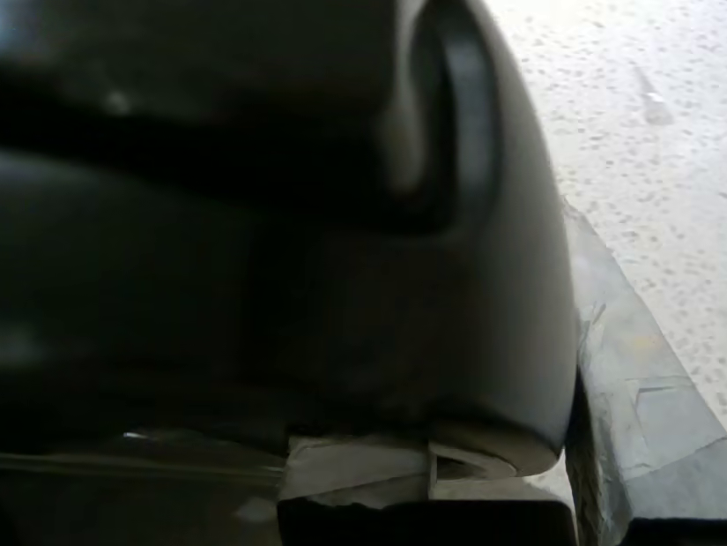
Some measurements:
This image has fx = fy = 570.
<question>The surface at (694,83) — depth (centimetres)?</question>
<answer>About 22.8 centimeters from the camera.</answer>
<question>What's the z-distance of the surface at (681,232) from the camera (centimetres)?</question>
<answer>The surface at (681,232) sits about 21.1 centimeters away.</answer>
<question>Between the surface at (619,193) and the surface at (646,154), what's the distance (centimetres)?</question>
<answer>Close to 2.2 centimeters.</answer>
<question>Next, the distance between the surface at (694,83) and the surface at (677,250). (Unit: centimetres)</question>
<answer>approx 7.9 centimeters</answer>
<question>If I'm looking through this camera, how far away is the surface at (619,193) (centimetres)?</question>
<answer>Roughly 22.0 centimeters.</answer>
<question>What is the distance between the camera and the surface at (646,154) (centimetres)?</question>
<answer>Around 22.3 centimeters.</answer>
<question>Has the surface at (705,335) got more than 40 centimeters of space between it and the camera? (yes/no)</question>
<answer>No</answer>
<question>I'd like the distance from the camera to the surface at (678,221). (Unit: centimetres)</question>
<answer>21.2 centimeters.</answer>
